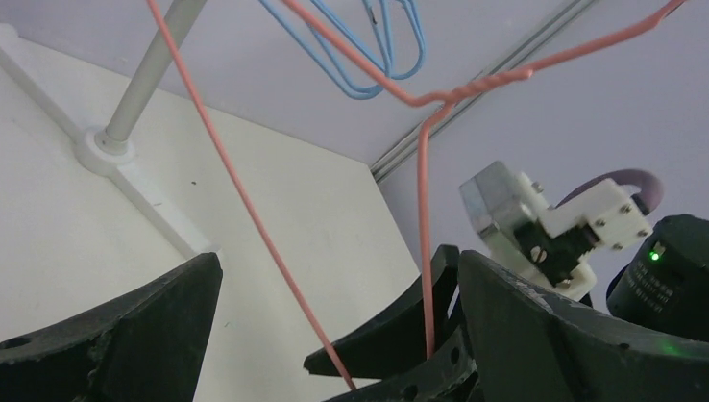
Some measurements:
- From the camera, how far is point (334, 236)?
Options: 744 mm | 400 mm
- 744 mm
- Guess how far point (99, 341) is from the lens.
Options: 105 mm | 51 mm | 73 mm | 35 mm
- 73 mm
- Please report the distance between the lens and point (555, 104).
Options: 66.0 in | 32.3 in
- 32.3 in
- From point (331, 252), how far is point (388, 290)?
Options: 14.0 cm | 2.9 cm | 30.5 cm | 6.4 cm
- 14.0 cm
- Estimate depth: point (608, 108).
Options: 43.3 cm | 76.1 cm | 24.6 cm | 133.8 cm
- 76.1 cm
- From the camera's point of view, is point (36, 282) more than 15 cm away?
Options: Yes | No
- Yes
